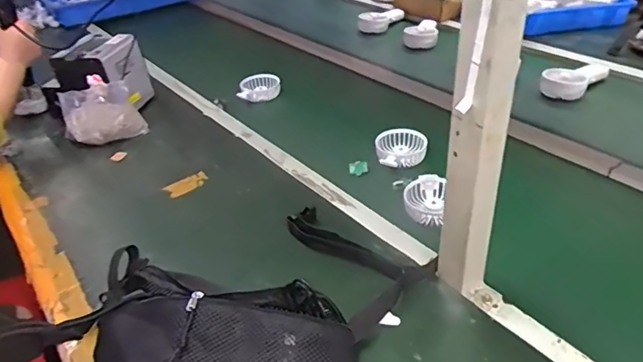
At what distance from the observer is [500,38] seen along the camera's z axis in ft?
1.442

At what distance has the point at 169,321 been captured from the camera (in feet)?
1.682

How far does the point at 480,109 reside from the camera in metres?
0.475

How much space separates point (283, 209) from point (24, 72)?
0.670 m

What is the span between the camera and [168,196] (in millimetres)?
812

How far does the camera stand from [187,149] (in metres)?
0.918

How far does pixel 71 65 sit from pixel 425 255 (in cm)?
78.5

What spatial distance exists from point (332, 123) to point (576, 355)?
32.64 inches

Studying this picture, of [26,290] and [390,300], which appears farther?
[26,290]

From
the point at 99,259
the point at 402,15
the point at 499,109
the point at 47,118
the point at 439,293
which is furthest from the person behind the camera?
the point at 402,15

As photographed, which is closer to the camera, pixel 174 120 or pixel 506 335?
pixel 506 335

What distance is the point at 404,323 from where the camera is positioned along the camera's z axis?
0.573 metres

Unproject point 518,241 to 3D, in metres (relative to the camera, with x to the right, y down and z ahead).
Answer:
(0.364, 0.111, 0.929)

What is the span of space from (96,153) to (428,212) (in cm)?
64.2

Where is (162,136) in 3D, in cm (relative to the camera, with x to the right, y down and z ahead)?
(-30.7, -8.6, 97.1)

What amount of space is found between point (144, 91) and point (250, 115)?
232mm

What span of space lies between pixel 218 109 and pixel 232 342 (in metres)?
0.651

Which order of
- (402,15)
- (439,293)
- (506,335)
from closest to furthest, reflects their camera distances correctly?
(506,335) < (439,293) < (402,15)

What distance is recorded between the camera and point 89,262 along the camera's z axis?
2.351ft

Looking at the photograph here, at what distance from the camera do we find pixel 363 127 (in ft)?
4.112

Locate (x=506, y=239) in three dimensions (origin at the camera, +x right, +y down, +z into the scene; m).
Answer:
(0.345, 0.109, 0.942)

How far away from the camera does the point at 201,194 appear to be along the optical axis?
0.816m

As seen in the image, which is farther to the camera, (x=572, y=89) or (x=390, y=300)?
(x=572, y=89)
